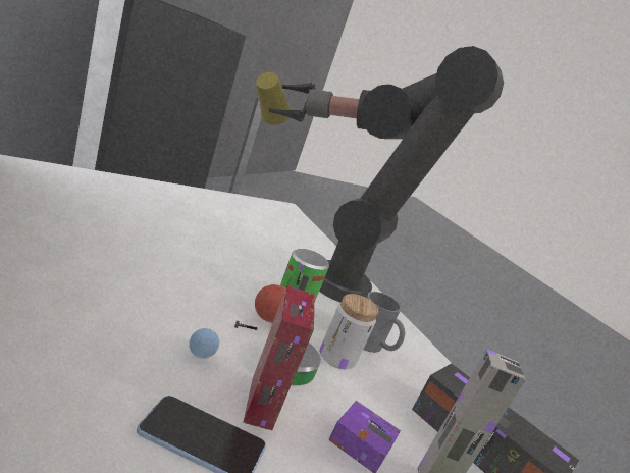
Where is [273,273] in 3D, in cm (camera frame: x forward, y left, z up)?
(100.0, 8.9, -8.0)

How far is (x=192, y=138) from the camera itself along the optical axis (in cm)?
252.6

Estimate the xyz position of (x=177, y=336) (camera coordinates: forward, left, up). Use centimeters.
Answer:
(70.3, 20.7, -15.1)

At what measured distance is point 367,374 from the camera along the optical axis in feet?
2.556

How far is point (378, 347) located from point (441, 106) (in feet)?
1.489

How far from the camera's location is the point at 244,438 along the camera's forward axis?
0.559 metres

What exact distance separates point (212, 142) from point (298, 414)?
2163 mm

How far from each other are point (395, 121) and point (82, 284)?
631 mm

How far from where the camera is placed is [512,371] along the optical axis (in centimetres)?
52.1

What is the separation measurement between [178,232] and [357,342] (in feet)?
1.617

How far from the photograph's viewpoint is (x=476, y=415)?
53.9 centimetres

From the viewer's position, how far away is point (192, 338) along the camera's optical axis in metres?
0.663

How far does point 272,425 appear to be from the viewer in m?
0.592

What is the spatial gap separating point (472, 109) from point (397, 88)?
6.36 inches

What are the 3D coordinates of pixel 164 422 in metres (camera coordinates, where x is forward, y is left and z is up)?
(0.542, 0.175, -0.217)

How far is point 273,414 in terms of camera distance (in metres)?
0.585

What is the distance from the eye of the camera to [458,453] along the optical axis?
22.02 inches
